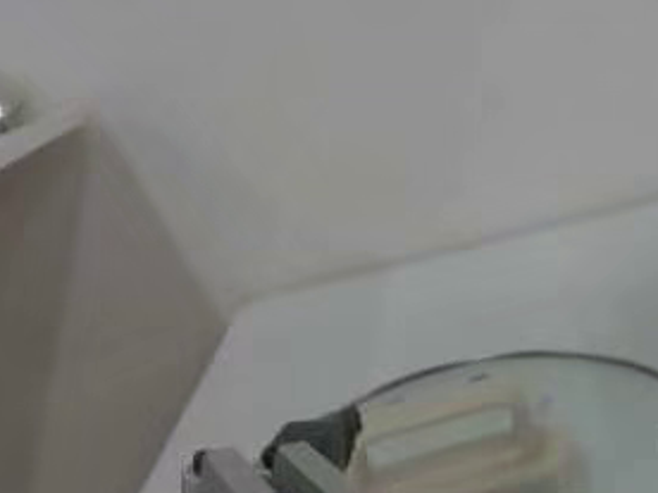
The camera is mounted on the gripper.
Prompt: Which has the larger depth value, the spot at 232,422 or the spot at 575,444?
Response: The spot at 232,422.

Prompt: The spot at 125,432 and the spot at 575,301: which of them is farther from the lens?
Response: The spot at 125,432.

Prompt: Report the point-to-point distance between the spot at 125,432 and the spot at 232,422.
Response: 32.4 centimetres.

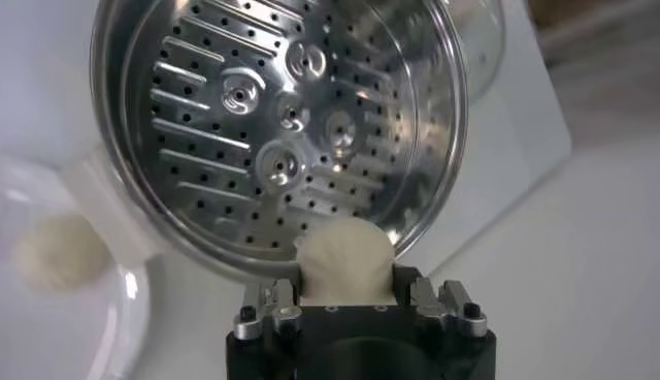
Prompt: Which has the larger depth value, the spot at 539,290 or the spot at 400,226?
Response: The spot at 539,290.

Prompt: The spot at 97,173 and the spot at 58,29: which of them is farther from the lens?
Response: The spot at 58,29.

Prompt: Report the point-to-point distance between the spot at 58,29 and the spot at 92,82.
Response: 26.0 centimetres.

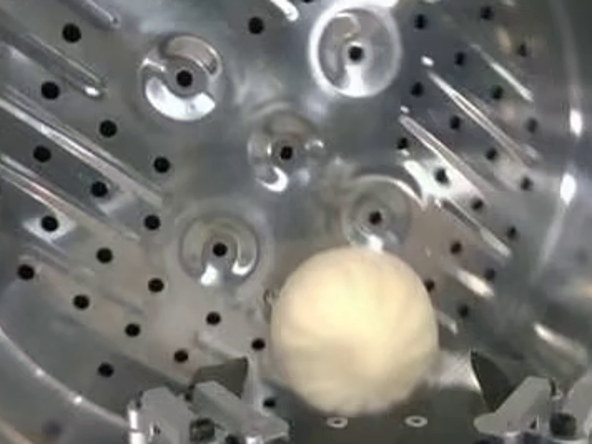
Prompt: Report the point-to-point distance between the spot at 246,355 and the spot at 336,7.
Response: 16.5 centimetres.

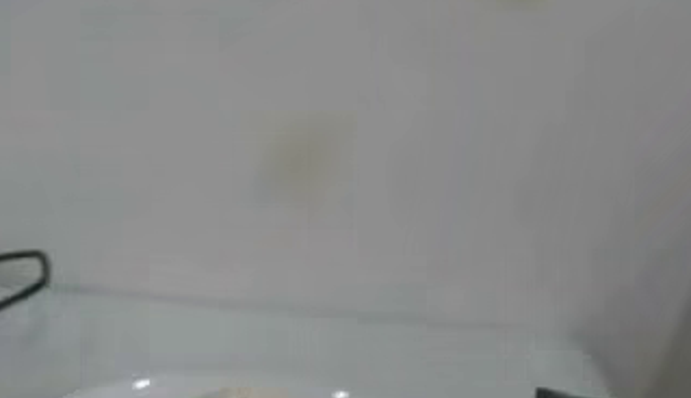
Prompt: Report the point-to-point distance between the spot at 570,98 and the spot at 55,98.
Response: 42.0 centimetres.

